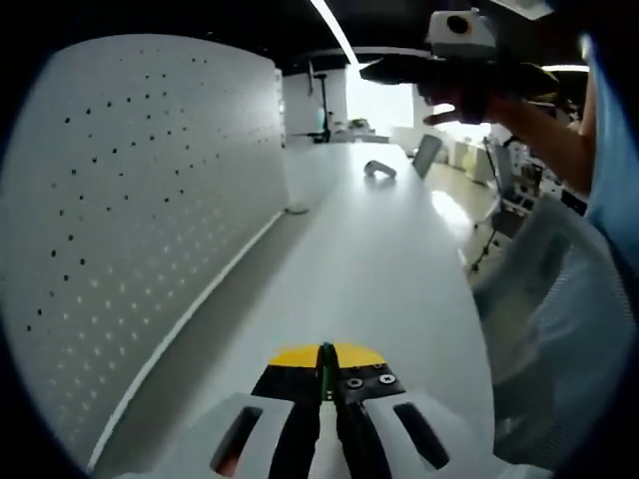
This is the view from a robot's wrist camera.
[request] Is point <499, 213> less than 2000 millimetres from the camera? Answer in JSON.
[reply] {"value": true}
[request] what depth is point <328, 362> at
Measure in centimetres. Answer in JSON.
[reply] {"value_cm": 10.0}
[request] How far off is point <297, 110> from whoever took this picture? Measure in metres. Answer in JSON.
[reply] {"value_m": 4.281}
